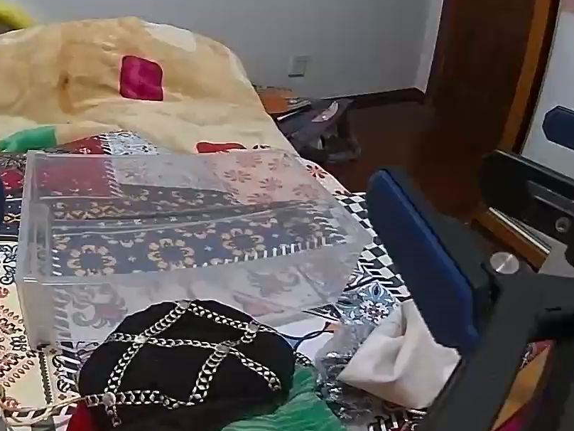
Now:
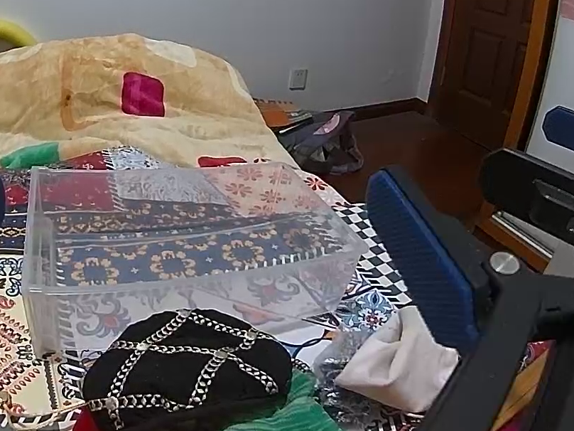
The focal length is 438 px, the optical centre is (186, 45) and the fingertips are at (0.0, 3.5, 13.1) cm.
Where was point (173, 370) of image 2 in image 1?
[173, 364]
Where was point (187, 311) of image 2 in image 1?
[186, 302]
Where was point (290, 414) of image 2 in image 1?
[293, 411]
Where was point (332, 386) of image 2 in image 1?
[335, 381]
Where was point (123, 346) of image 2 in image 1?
[120, 339]
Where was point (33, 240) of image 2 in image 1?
[29, 227]
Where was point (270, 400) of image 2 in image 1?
[272, 397]
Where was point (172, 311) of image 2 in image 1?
[171, 301]
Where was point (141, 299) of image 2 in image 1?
[139, 290]
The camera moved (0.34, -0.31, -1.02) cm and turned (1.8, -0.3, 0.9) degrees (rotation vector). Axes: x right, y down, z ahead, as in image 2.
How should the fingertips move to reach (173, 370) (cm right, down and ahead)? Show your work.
Match in image 1: (173, 364)
Lens distortion: too large to triangulate
Estimated depth ≈ 18.5 cm
Right of the camera ≈ -0.7 cm
Down from the camera ≈ 17.2 cm
From the fingertips = (right, down, depth) - fingertips = (-0.7, 17.2, 18.5) - (0.0, 3.5, 13.1) = (-0.7, 13.7, 5.4) cm
If I closed now, would that point be between the fingertips? no
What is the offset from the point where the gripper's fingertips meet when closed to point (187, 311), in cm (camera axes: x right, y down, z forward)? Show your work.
Match in image 1: (186, 302)
Lens distortion: too large to triangulate
Estimated depth ≈ 26.0 cm
Right of the camera ≈ 0.0 cm
Down from the camera ≈ 18.2 cm
From the fingertips = (right, down, depth) - fingertips = (0.0, 18.2, 26.0) - (0.0, 3.5, 13.1) = (0.0, 14.7, 12.9) cm
If I closed now, would that point be between the fingertips? no
